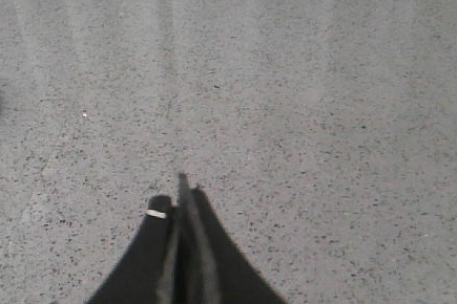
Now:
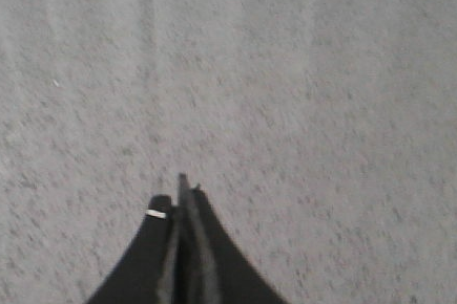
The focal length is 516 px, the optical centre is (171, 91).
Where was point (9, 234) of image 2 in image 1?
[51, 272]
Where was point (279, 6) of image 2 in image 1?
[295, 29]
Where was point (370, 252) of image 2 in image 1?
[382, 289]
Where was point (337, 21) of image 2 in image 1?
[352, 45]
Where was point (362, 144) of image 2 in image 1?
[376, 178]
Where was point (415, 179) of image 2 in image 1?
[425, 215]
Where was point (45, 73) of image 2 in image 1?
[74, 105]
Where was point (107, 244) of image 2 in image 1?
hidden
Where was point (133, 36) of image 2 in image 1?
[156, 63]
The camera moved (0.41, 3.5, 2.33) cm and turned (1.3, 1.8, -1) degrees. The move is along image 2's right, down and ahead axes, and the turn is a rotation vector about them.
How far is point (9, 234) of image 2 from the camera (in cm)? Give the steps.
In image 1: (51, 272)
Lens distortion: small
With the camera's turn undone = (51, 272) rotated by (-1.3, -1.8, 1) degrees = (29, 284)
Shift in y = 284 - 234 = 50 px
Pixels from centre = 284 - 91 = 193 px
Depth = (focal length · move down - pixels from centre · move ahead) / shift = (516 · 3.5 - 193 · 2.33) / 50 = (1806 - 449.69) / 50 = 1356.31 / 50 = 27.1 cm
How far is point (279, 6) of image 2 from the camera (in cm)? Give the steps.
In image 1: (295, 29)
Lens distortion: small
With the camera's turn undone = (295, 29) rotated by (-1.3, -1.8, 1) degrees = (279, 43)
Shift in y = 43 - 6 = 37 px
Pixels from centre = 43 - 91 = -48 px
Depth = (focal length · move down - pixels from centre · move ahead) / shift = (516 · 3.5 - (-48) · 2.33) / 37 = (1806 - (-111.84)) / 37 = 1917.84 / 37 = 51.8 cm
